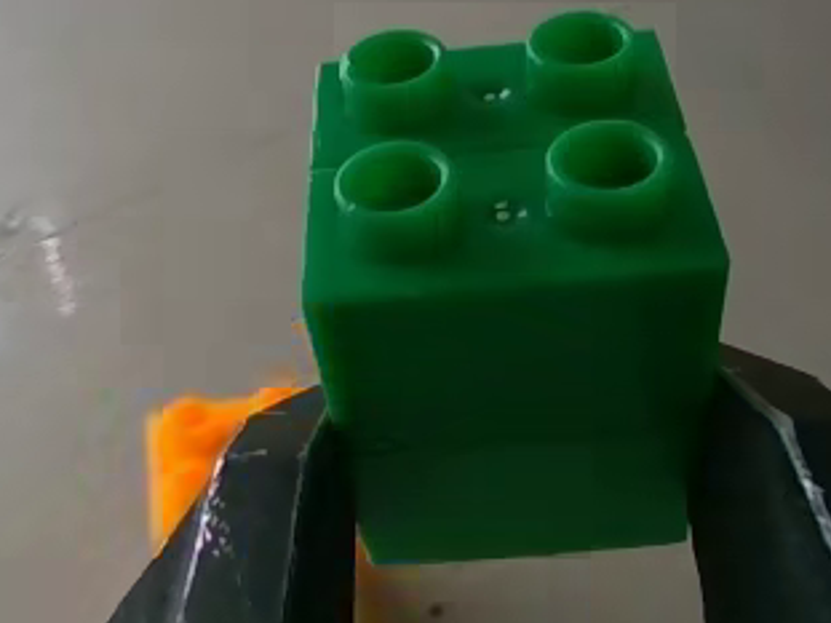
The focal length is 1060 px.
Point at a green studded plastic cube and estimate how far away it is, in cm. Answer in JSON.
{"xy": [511, 279], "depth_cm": 8.1}
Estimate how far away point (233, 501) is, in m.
0.075
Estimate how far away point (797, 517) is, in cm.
7.1
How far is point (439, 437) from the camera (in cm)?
9.2
